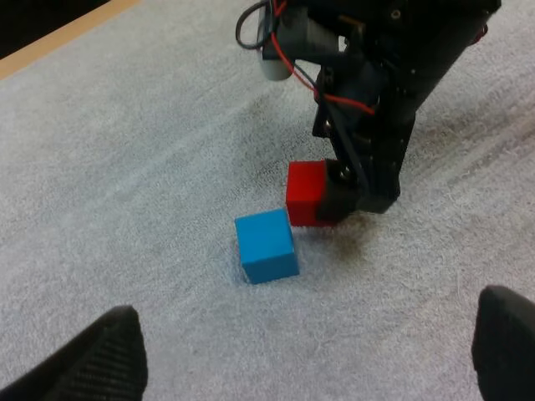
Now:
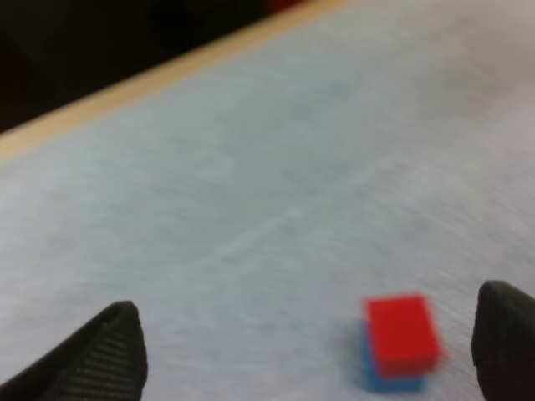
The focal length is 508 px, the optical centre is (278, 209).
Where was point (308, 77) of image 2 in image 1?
[188, 20]
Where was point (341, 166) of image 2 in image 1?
[224, 97]
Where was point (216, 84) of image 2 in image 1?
[98, 38]
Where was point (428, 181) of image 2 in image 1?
[304, 99]
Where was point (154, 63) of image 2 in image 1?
[36, 28]
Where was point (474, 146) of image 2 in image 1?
hidden
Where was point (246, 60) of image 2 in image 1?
[126, 12]
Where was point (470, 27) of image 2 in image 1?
out of view
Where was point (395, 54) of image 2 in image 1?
out of view
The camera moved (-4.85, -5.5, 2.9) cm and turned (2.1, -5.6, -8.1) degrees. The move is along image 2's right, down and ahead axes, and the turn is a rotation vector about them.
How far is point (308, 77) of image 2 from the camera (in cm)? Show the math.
Same point in image 1: (188, 20)
Lens distortion: small
Corrected for the turn = (188, 20) rotated by (-2.1, 5.6, 8.1) degrees = (265, 36)
Parallax in x = 265 - 308 = -43 px
Pixels from centre = 265 - 278 = -13 px
Depth = (focal length * move right - pixels from centre * move ahead) / parallax = (508 * (-4.85) - (-13) * 2.9) / (-43) = (-2463.8 - (-37.7)) / (-43) = -2426.1 / (-43) = 56.4 cm
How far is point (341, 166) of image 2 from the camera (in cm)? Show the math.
Same point in image 1: (224, 97)
Lens distortion: small
Corrected for the turn = (224, 97) rotated by (-2.1, 5.6, 8.1) degrees = (289, 114)
Parallax in x = 289 - 341 = -52 px
Pixels from centre = 289 - 278 = 11 px
Depth = (focal length * move right - pixels from centre * move ahead) / parallax = (508 * (-4.85) - 11 * 2.9) / (-52) = (-2463.8 - 31.9) / (-52) = -2495.7 / (-52) = 48.0 cm
